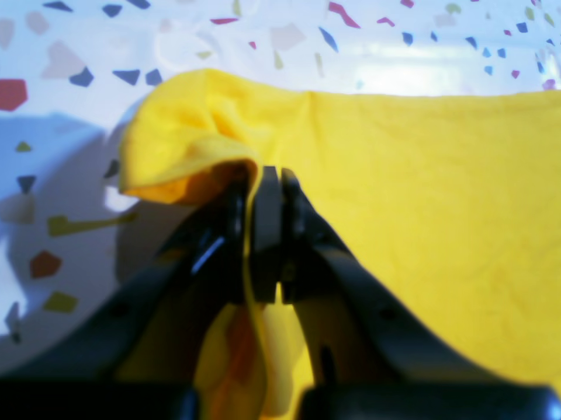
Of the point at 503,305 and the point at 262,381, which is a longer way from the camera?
The point at 503,305 sits farther back.
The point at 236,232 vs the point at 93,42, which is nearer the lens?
The point at 236,232 is the nearer one.
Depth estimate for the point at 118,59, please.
About 12.4 centimeters from the camera.
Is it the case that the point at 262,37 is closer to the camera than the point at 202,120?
nope
